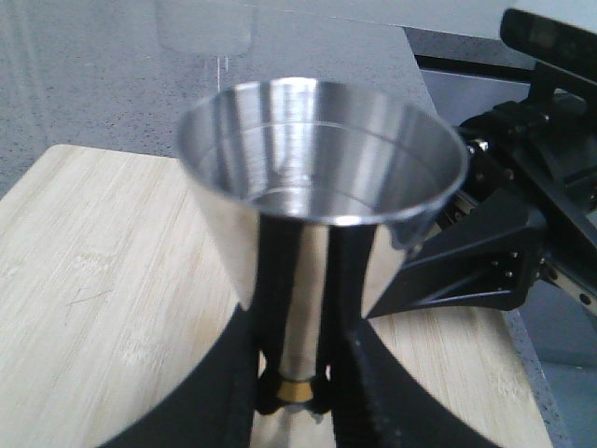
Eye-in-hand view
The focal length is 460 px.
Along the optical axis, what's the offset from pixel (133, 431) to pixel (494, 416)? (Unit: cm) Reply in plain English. Behind pixel (133, 431), at a greater camera distance, sits pixel (494, 416), by 13.4 centimeters.
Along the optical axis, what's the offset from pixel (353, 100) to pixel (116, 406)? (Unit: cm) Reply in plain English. Behind pixel (353, 100), at a greater camera distance, sits pixel (116, 406), by 7.3 centimeters.
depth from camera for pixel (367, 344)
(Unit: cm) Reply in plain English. Pixel (367, 344) lies at roughly 8.5 centimeters from the camera.
